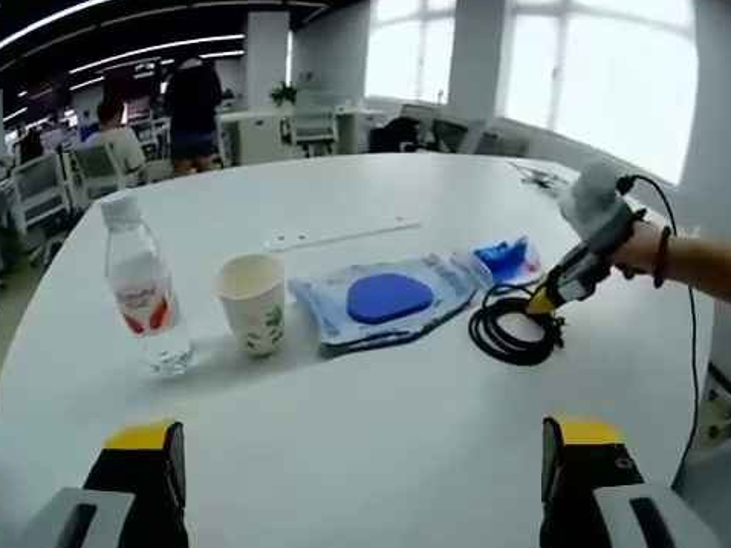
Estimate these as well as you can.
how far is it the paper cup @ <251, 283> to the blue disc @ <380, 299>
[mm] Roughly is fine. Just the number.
146
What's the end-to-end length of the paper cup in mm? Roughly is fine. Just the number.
95
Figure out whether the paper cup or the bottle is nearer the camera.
bottle
